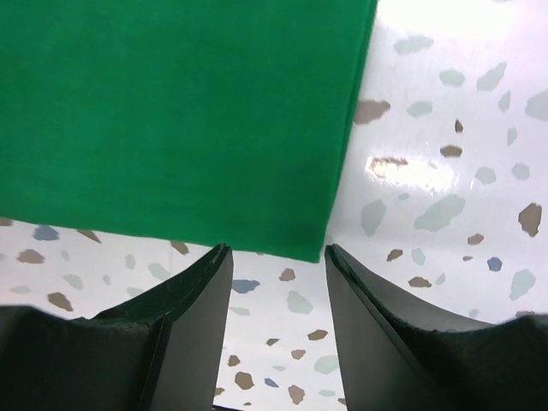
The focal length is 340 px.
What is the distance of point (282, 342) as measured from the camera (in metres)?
0.234

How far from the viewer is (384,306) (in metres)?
0.079

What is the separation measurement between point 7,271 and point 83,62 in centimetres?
17.1

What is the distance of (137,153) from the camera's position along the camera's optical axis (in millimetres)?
179

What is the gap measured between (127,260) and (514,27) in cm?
24.4

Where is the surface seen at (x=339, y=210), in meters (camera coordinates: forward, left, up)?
(0.188, -0.033, 0.000)

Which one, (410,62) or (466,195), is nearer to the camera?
(410,62)

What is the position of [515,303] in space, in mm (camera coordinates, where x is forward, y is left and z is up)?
(199, -140, -55)

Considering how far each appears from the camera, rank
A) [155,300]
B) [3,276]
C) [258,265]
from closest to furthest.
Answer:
[155,300] → [258,265] → [3,276]

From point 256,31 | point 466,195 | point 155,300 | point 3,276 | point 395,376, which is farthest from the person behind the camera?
point 3,276

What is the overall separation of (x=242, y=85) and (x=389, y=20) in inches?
2.82

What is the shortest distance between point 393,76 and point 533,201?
3.88 inches

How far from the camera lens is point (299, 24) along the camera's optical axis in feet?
0.486

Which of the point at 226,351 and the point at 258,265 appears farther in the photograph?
the point at 226,351

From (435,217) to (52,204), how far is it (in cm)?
22.1

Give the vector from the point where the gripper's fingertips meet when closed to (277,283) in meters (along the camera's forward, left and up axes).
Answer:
(0.064, 0.001, -0.028)

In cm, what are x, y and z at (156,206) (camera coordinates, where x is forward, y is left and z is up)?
(19.1, 7.1, 0.2)

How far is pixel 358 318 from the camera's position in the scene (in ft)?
0.298

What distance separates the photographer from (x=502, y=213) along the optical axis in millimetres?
177

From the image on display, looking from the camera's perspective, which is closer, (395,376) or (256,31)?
(395,376)

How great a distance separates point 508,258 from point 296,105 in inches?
5.72

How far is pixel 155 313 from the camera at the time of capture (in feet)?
0.240

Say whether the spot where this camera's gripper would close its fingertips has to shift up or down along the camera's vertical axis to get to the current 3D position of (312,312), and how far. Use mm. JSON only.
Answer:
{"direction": "down", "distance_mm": 49}

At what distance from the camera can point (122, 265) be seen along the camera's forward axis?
0.223m

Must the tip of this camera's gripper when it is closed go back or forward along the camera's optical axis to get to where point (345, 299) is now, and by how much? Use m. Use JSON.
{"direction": "back", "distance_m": 0.040}

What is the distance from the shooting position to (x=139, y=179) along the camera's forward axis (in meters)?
0.185

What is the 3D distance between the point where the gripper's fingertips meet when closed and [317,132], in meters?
0.062
